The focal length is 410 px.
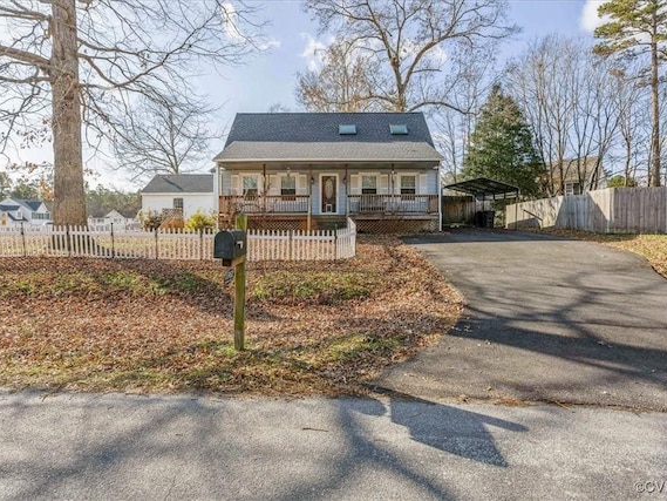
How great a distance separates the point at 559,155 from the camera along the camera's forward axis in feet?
89.8

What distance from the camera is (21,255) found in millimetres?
10395

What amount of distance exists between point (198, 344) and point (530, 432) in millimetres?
3537

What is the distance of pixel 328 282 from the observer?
843 centimetres

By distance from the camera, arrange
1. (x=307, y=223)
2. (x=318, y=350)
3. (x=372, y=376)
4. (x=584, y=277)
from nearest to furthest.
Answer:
1. (x=372, y=376)
2. (x=318, y=350)
3. (x=584, y=277)
4. (x=307, y=223)

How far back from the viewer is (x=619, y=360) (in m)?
4.14

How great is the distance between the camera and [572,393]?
11.1 ft

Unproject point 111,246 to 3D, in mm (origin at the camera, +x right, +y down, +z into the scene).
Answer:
(-5726, -92, 10553)

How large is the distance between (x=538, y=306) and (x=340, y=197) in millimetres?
13642

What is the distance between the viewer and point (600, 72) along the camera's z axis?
975 inches

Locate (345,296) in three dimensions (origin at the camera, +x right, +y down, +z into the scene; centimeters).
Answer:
(23, 89, 801)

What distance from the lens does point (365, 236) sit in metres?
15.8

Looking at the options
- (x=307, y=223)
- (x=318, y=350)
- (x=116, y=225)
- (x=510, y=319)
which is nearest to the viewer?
(x=318, y=350)

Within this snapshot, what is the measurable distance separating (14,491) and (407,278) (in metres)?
7.39

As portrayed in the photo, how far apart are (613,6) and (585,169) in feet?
38.4

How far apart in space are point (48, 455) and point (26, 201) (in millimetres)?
77196

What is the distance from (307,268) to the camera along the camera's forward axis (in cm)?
936

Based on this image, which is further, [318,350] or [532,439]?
[318,350]

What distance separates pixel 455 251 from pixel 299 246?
4.83 m

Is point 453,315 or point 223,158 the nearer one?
point 453,315

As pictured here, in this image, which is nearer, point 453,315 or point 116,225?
point 453,315

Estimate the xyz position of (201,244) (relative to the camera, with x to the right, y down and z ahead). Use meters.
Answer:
(-3.33, -0.15, 10.28)

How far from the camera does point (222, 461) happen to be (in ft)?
7.94
